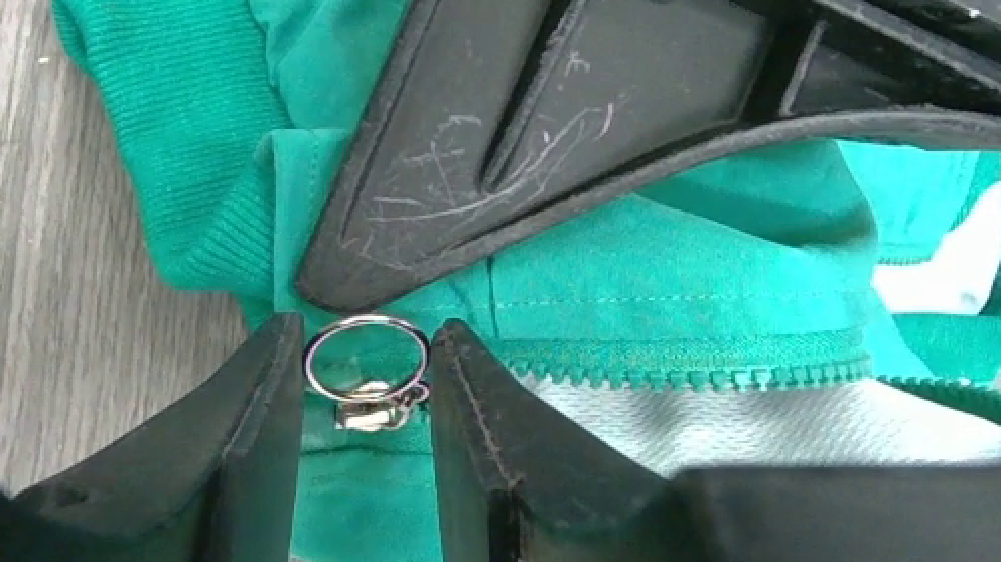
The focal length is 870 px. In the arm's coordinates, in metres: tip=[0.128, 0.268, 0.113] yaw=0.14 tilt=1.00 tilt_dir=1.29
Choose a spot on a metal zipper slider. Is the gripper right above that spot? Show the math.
Metal zipper slider: pixel (375, 407)
Going straight down, the gripper lands at: (171, 296)
Error right in the picture ≈ 0.002 m
Error up in the picture ≈ -0.012 m
Picture right, in the arm's axes = (cos(yaw), sin(yaw)) = (cos(0.14), sin(0.14)) = (0.990, 0.140)
Picture up, in the arm's axes = (-sin(yaw), cos(yaw)) = (-0.140, 0.990)
Move = error right × picture right + error up × picture up = 0.002 × (0.990, 0.140) + (-0.012) × (-0.140, 0.990) = (0.004, -0.012) m
Target = tip + move = (0.128, 0.268) + (0.004, -0.012) = (0.132, 0.256) m
Length of the move = √(0.004² + (-0.012)²) = 0.013 m
Lined up (within 0.02 m)? 0.013 < 0.02, so yes
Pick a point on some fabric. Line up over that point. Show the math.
Fabric: pixel (695, 289)
Going straight down, the gripper lands at: (171, 296)
Error right in the picture ≈ 0.048 m
Error up in the picture ≈ 0.007 m
Picture right, in the arm's axes = (cos(yaw), sin(yaw)) = (cos(0.14), sin(0.14)) = (0.990, 0.140)
Picture up, in the arm's axes = (-sin(yaw), cos(yaw)) = (-0.140, 0.990)
Move = error right × picture right + error up × picture up = 0.048 × (0.990, 0.140) + 0.007 × (-0.140, 0.990) = (0.047, 0.014) m
Target = tip + move = (0.128, 0.268) + (0.047, 0.014) = (0.175, 0.282) m
Length of the move = √(0.047² + 0.014²) = 0.049 m
Lined up already (within 0.02 m)? 0.049 ≥ 0.02, so no
